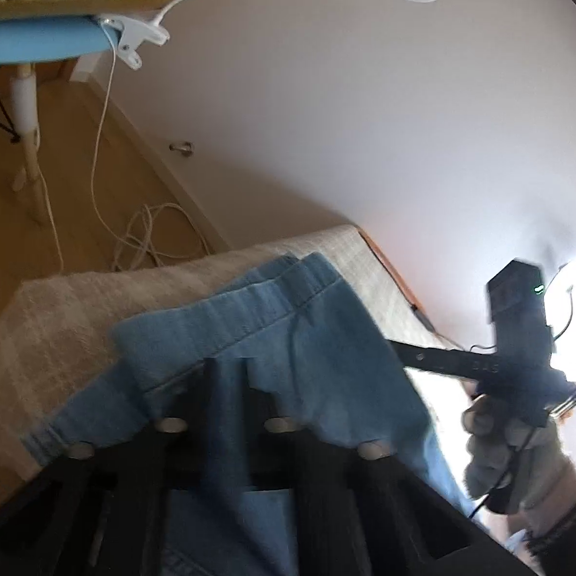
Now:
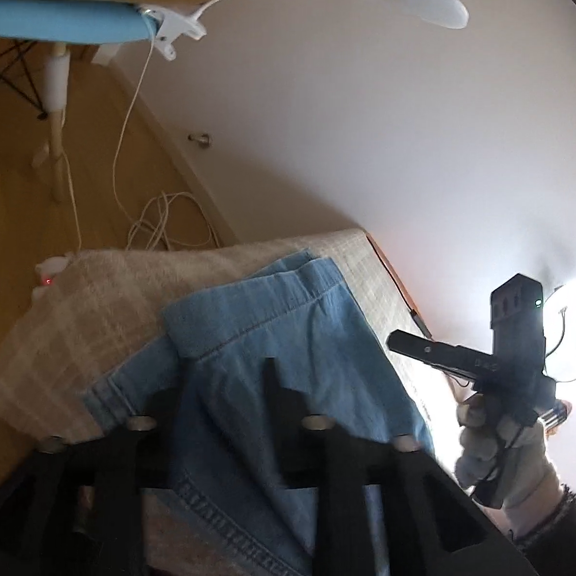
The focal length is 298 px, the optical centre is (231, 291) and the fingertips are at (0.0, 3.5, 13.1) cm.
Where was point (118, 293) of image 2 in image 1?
[61, 325]
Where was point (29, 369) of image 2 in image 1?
out of view
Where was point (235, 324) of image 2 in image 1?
[196, 349]
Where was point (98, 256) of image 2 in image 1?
[41, 285]
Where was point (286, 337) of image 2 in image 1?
[261, 357]
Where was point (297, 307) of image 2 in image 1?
[275, 321]
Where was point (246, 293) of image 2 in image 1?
[209, 312]
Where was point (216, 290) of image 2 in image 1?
[172, 313]
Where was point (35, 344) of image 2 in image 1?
out of view
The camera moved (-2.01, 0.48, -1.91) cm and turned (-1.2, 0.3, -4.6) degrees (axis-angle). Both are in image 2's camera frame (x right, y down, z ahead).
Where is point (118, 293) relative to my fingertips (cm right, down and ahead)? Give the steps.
In image 1: (61, 325)
Lens distortion: too large to triangulate
Estimated depth: about 12.5 cm
Right of the camera: about -5.0 cm
Down from the camera: about 0.1 cm
Offset = (right, down, depth) - fingertips = (-5.0, 0.1, 12.5) - (0.0, 3.5, 13.1) = (-5.0, -3.4, -0.6) cm
Between the fingers? no
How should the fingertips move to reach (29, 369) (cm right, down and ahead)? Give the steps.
In image 1: out of view, so can't triangulate
Estimated depth: about 11.3 cm
Right of the camera: about -9.5 cm
Down from the camera: about 3.7 cm
Offset = (right, down, depth) - fingertips = (-9.5, 3.7, 11.3) - (0.0, 3.5, 13.1) = (-9.5, 0.2, -1.8) cm
Between the fingers? no
